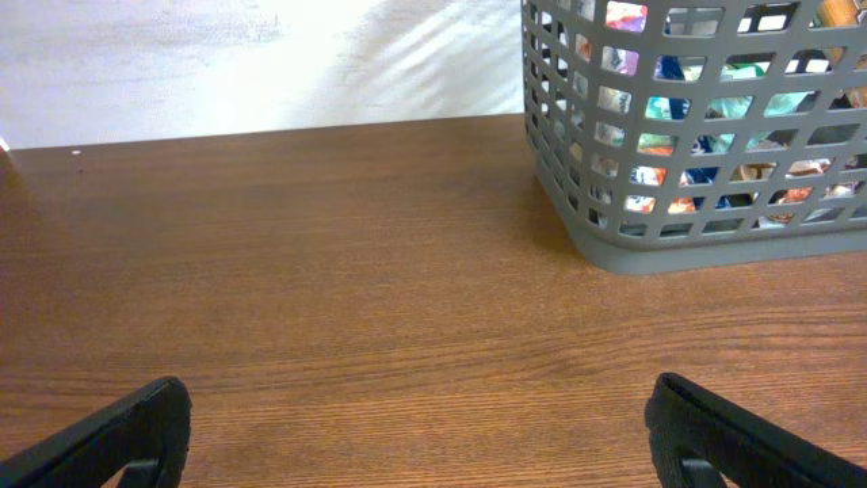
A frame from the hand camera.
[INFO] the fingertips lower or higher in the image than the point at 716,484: higher
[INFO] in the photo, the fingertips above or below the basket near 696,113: below
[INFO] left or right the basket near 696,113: right
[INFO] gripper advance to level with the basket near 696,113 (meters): 0.181
